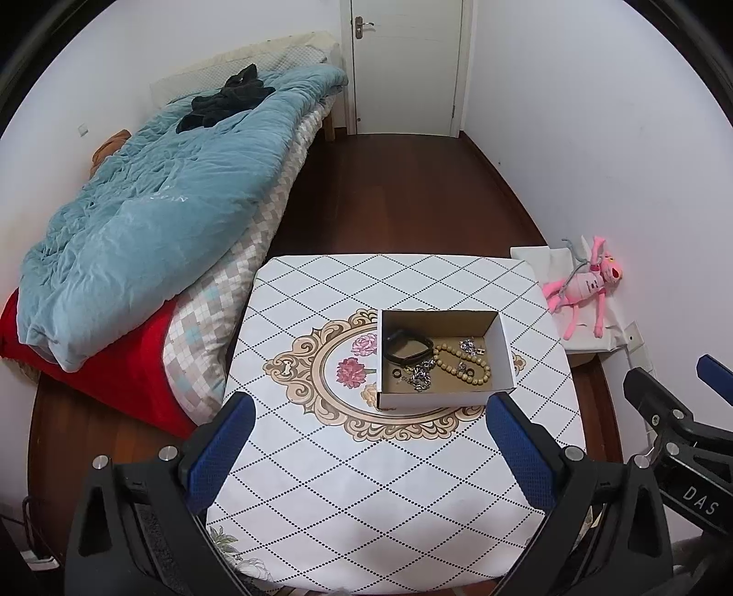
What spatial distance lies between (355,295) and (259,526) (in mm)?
403

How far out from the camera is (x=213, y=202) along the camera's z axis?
0.464m

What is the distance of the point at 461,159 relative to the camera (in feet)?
5.771

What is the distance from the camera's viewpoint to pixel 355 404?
383 millimetres

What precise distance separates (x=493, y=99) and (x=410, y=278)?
167.6 centimetres

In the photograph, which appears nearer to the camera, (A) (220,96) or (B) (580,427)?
(B) (580,427)

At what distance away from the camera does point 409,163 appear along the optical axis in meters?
1.683

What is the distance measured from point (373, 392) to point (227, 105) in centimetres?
148.4

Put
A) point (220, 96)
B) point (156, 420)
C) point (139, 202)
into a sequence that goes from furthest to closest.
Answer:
point (220, 96) → point (156, 420) → point (139, 202)

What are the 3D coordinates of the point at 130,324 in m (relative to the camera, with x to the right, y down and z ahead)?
(-0.405, 0.022, 0.351)

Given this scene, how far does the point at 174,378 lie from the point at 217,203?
0.340m

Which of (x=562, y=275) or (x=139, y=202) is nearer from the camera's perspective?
(x=139, y=202)

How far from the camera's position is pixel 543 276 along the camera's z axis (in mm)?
841

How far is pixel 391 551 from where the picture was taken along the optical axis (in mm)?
261

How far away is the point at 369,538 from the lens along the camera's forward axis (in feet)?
0.896

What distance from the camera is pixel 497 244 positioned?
1237mm

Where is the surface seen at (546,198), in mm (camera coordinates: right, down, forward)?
(830, -528, 1047)

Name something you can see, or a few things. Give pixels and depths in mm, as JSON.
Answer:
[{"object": "open box", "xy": [501, 342], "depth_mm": 364}]
